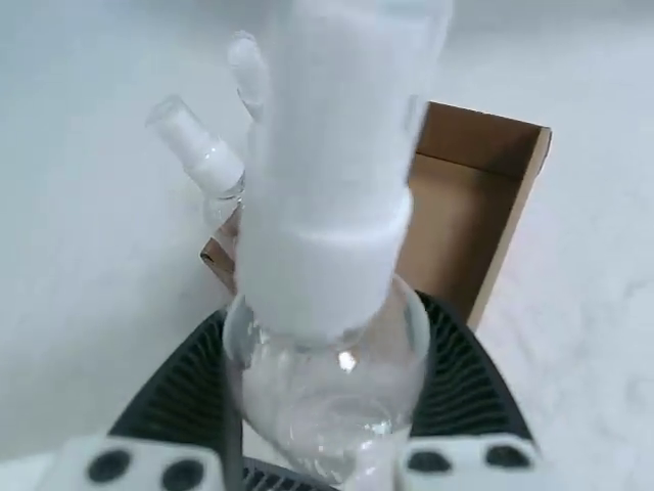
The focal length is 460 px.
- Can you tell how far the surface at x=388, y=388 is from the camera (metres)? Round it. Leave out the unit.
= 0.10
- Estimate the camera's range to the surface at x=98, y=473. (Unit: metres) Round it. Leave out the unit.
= 0.07
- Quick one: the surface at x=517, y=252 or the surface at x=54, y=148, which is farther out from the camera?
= surface at x=54, y=148
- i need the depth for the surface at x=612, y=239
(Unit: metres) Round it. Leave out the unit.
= 0.28
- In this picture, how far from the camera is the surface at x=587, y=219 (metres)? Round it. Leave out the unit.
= 0.29
